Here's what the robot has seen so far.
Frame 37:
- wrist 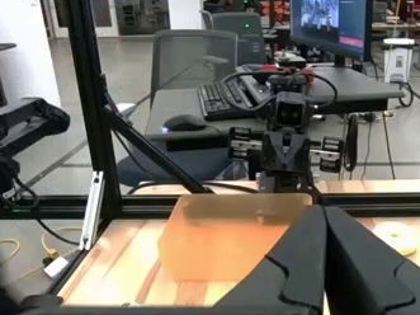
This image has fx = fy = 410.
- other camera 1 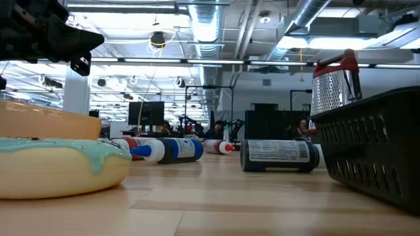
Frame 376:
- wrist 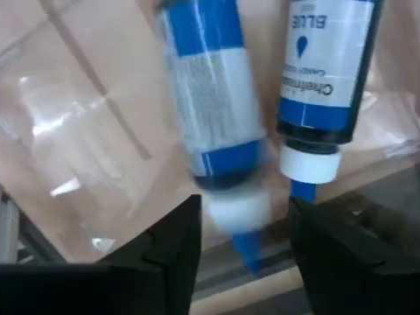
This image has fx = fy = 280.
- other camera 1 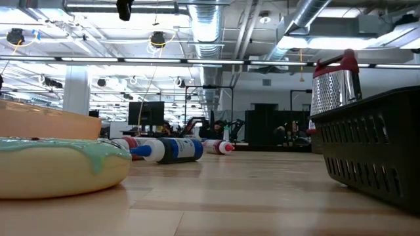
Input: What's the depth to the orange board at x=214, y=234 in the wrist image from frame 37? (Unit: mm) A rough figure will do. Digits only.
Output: 779
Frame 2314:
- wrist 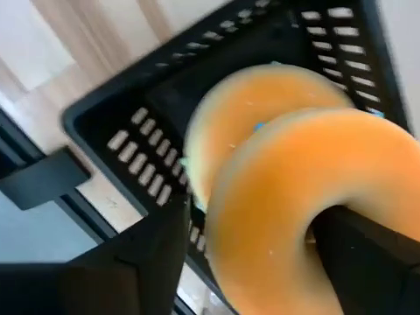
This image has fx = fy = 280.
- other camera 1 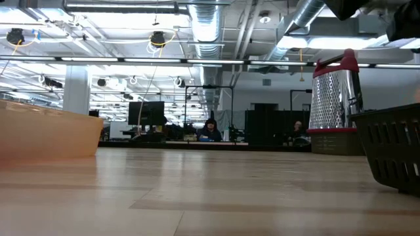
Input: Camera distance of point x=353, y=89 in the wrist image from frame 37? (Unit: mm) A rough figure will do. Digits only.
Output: 1251
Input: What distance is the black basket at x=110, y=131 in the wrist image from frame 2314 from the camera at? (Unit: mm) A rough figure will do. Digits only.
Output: 121
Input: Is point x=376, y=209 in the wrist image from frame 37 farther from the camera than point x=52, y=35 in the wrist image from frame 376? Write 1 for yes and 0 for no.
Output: 1
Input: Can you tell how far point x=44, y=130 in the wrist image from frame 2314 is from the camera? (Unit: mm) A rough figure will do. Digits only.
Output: 170
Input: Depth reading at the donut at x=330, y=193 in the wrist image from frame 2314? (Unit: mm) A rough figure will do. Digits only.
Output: 82
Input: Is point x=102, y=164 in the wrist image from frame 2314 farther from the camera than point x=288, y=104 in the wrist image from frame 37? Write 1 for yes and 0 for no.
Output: 0
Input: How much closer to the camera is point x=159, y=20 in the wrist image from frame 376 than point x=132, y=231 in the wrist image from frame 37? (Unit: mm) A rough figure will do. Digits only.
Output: 700
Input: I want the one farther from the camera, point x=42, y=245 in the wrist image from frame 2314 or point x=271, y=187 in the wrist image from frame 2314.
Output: point x=42, y=245 in the wrist image from frame 2314
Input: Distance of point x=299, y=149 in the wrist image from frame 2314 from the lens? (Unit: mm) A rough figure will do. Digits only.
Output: 79
